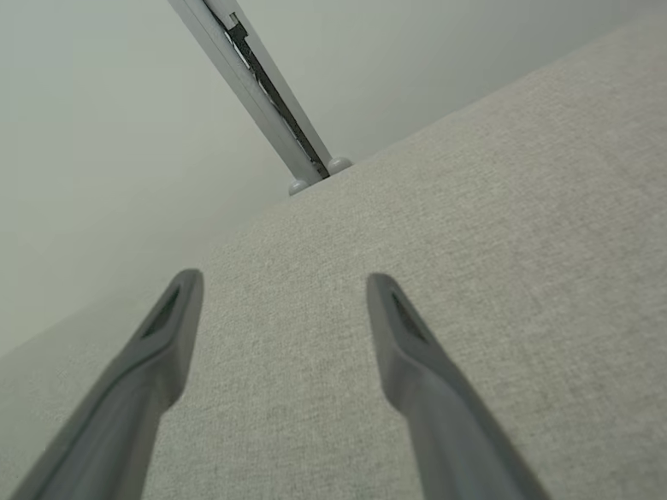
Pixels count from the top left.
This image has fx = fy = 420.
1. What depth does the camera see the surface at (113, 208) at? Round it.
72 centimetres
2. Order the surface at (420, 9) and the surface at (580, 459) by distance to the camera: which is closest?
the surface at (580, 459)
3. How far does the surface at (91, 51) lie from the point of view of this shot? Round it.
57 centimetres
4. In this image, is the surface at (213, 258) over 20 centimetres away from the camera? Write 1 for yes and 0 for no.
1
5. Compare the surface at (313, 478) with the surface at (175, 108): which one is closer to the camera?
the surface at (313, 478)
